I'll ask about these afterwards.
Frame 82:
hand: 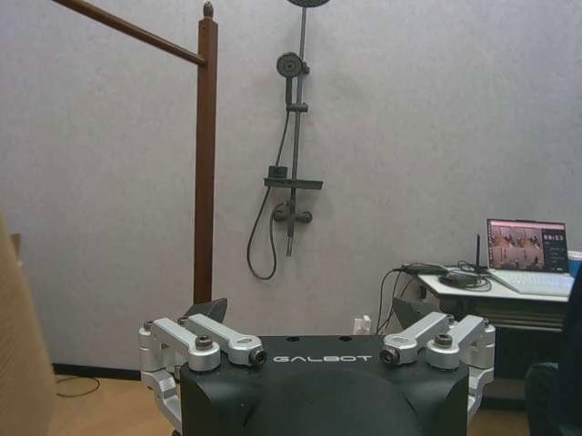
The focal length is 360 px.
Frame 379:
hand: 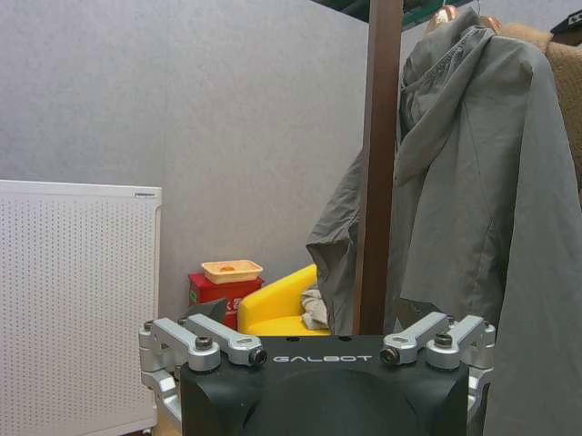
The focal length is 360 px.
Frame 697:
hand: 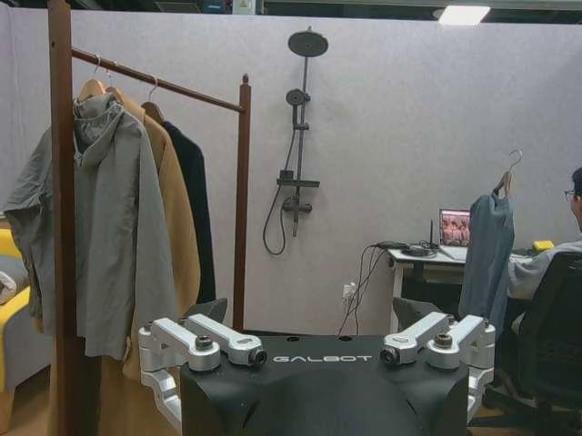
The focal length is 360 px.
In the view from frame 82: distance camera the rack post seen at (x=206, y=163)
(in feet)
Looking through the camera, the rack post seen at (x=206, y=163) is about 3.2 ft away.
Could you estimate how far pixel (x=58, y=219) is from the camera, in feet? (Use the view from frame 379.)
The distance from the camera to pixel (x=58, y=219) is 3.9 ft.
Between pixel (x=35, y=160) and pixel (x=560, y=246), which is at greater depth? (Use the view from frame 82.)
Comparing pixel (x=560, y=246) and pixel (x=35, y=160), the more distant object is pixel (x=35, y=160).
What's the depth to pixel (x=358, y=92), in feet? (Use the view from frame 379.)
In camera coordinates, pixel (x=358, y=92) has a depth of 7.7 ft.
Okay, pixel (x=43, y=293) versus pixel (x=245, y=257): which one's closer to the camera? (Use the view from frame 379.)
Of pixel (x=43, y=293) and pixel (x=245, y=257), nearest the camera position is pixel (x=43, y=293).
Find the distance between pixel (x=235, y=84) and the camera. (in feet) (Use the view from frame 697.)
In camera coordinates, pixel (x=235, y=84) has a depth of 7.8 ft.
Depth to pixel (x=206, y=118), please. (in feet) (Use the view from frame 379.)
Looking through the camera, pixel (x=206, y=118) is about 6.1 ft away.
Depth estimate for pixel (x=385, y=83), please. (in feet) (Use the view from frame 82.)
The camera's distance to pixel (x=385, y=83) comes out to 5.7 ft.
